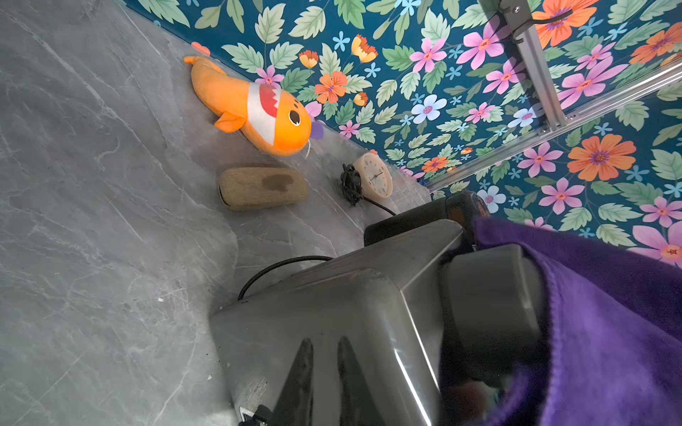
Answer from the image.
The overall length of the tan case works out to 153 millimeters.
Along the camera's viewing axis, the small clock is 616 millimeters out.
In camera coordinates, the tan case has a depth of 380 millimeters.
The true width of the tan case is 65 millimeters.
